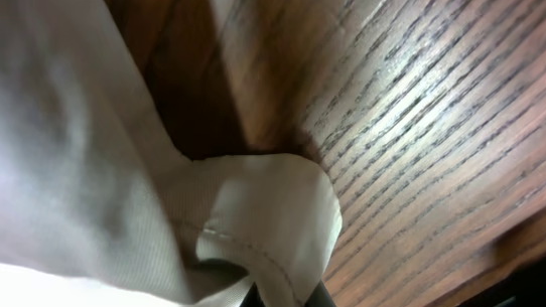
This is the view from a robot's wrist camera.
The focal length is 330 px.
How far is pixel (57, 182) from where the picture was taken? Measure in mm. 75 millimeters.
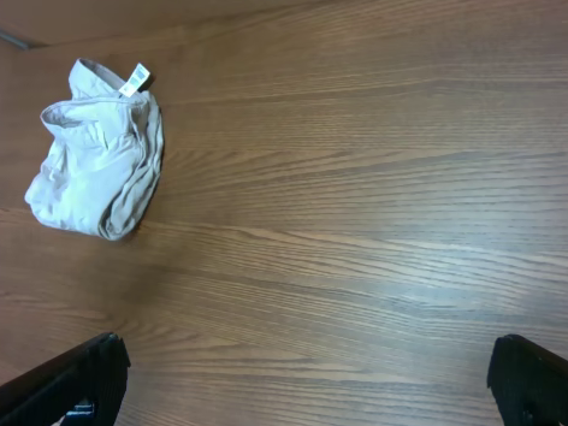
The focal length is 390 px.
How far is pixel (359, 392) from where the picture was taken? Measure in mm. 476 millimeters.
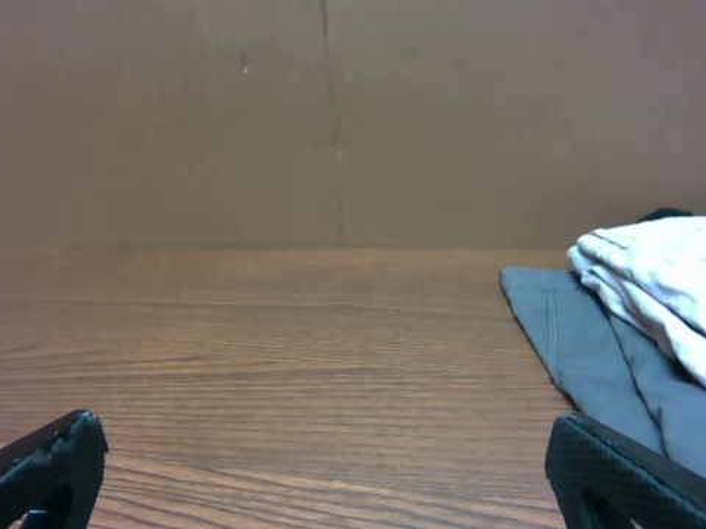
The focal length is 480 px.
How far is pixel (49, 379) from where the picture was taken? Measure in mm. 416 millimeters.
